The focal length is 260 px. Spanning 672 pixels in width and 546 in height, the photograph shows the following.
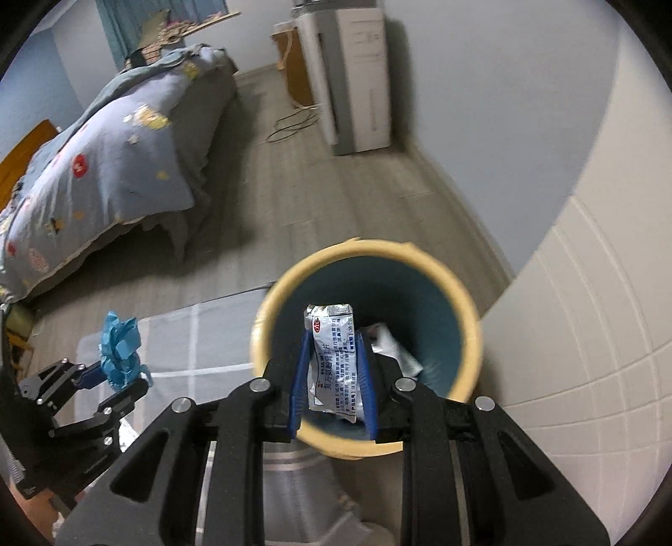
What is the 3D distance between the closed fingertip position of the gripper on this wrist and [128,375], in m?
0.18

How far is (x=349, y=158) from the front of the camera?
2.931 ft

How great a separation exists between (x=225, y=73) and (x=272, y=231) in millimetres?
1512

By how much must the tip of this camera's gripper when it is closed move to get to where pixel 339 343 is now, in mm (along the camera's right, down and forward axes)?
(2, -5, -11)

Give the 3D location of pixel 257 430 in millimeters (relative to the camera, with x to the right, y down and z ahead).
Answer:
(-21, 43, 60)

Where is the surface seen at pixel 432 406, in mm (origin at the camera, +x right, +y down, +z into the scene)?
(30, 39, 66)

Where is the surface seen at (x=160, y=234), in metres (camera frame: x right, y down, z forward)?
(-0.673, -0.162, 0.845)

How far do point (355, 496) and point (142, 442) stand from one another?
0.51 meters

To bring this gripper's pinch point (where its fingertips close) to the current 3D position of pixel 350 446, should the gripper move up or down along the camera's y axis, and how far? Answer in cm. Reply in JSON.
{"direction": "down", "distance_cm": 13.0}

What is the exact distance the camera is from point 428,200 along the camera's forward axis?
0.73 metres

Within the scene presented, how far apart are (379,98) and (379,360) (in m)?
0.91

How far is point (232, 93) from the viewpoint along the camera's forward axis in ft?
4.97

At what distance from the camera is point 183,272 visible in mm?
718

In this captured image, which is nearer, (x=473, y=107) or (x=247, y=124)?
(x=473, y=107)

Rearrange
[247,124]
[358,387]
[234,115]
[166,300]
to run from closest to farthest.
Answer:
[358,387] < [166,300] < [247,124] < [234,115]

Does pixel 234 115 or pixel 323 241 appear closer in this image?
pixel 323 241

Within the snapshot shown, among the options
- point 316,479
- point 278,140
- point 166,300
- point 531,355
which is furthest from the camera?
point 278,140

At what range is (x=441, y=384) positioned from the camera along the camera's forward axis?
30.0 cm

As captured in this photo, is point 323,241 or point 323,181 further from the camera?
point 323,181

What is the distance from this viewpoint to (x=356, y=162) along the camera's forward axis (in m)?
0.88

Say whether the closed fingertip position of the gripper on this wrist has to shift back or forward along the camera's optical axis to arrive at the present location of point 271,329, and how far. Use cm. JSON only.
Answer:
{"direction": "forward", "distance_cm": 16.9}

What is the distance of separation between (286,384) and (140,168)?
2.332ft

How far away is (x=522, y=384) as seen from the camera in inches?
10.97

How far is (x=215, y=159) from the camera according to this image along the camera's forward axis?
1081 millimetres

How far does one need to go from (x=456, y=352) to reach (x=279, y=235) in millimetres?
585

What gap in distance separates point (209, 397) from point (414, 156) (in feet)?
2.98

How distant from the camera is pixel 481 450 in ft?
0.16
